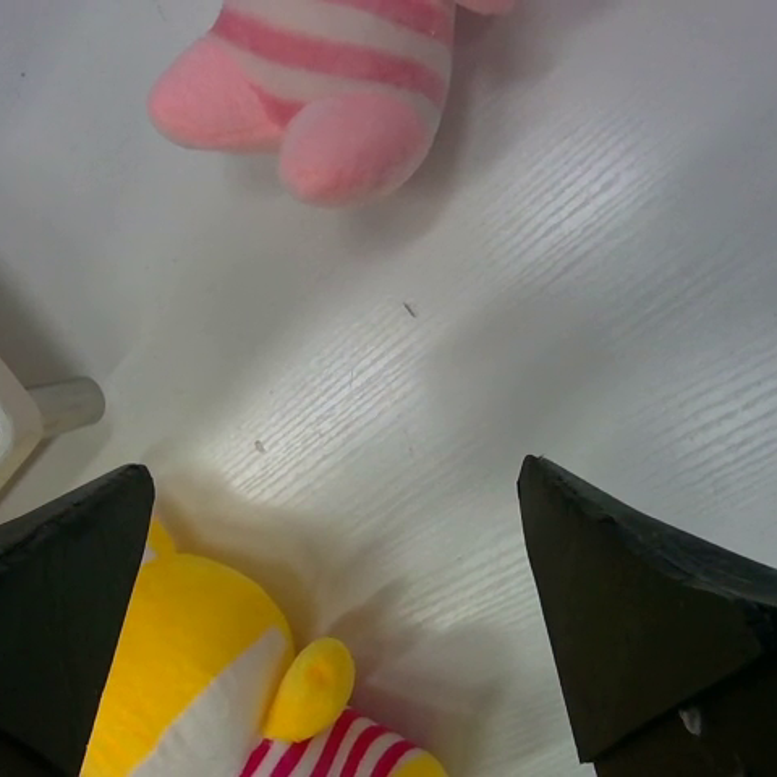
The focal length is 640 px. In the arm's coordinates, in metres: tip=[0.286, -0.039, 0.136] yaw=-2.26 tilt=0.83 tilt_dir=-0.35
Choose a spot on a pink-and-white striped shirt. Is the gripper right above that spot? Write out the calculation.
Pink-and-white striped shirt: at (358, 745)
Going straight down, the gripper lands at: (443, 411)
Offset right in the picture ≈ -0.024 m
Offset up in the picture ≈ -0.125 m
Picture right, in the arm's axes = (cos(yaw), sin(yaw)) = (cos(-2.26), sin(-2.26)) = (-0.636, -0.772)
Picture up, in the arm's axes = (-sin(yaw), cos(yaw)) = (0.772, -0.636)
Move = offset right · picture right + offset up · picture up = -0.024 · (-0.636, -0.772) + (-0.125) · (0.772, -0.636) = (-0.081, 0.098) m
Target = tip + move = (0.286, -0.039) + (-0.081, 0.098) = (0.205, 0.059) m
Length of the move = √((-0.081)² + 0.098²) = 0.127 m
Lined up (within 0.02 m)? 0.127 ≥ 0.02, so no
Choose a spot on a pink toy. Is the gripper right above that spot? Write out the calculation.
Pink toy: at (332, 84)
Going straight down, the gripper lands at: (443, 411)
Offset right in the picture ≈ -0.017 m
Offset up in the picture ≈ 0.106 m
Picture right, in the arm's axes = (cos(yaw), sin(yaw)) = (cos(-2.26), sin(-2.26)) = (-0.636, -0.772)
Picture up, in the arm's axes = (-sin(yaw), cos(yaw)) = (0.772, -0.636)
Move = offset right · picture right + offset up · picture up = -0.017 · (-0.636, -0.772) + 0.106 · (0.772, -0.636) = (0.093, -0.054) m
Target = tip + move = (0.286, -0.039) + (0.093, -0.054) = (0.379, -0.093) m
Length of the move = √(0.093² + (-0.054)²) = 0.108 m
Lined up (within 0.02 m)? 0.108 ≥ 0.02, so no
